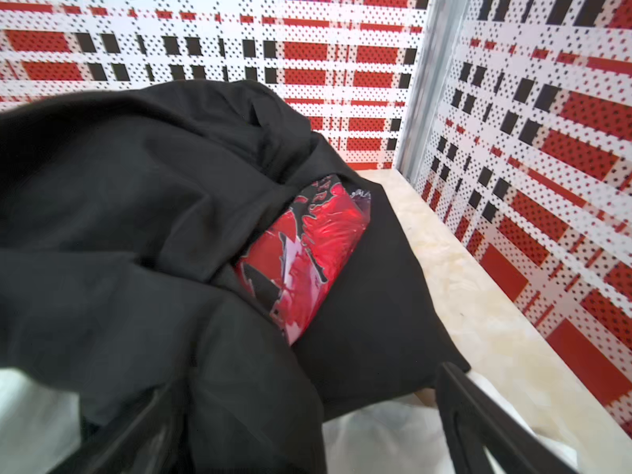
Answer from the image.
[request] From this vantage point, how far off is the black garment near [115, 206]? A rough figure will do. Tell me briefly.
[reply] It's 9 centimetres away.
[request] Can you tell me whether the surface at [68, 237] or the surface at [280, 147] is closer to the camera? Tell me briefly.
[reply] The surface at [68, 237] is in front.
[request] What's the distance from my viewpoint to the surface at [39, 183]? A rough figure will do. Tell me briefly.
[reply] Looks like 8 centimetres.
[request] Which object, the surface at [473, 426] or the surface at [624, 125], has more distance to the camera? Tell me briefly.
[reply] That's the surface at [624, 125].
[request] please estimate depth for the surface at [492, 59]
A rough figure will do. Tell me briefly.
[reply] Its depth is about 33 centimetres.
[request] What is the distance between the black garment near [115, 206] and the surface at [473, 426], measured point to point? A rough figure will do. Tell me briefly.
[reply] It comes to 13 centimetres.
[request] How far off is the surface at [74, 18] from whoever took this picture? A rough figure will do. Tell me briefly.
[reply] The camera is 34 centimetres from the surface at [74, 18].
